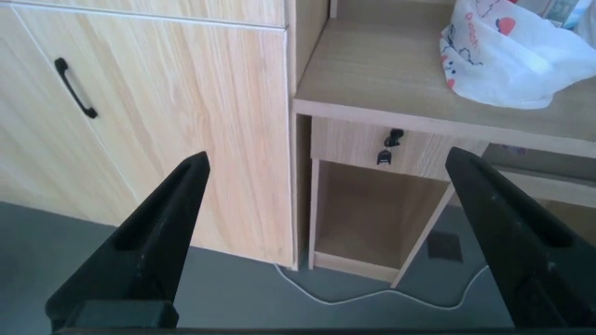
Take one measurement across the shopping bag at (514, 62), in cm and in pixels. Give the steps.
Actual size ≈ 22.3 cm
Opposite edges: (443, 29), (567, 87)
Apparent size = √((567 - 443)² + (87 - 29)²) = 137 px
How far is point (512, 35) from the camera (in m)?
0.425
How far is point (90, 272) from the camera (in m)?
0.074
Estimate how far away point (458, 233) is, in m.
1.082
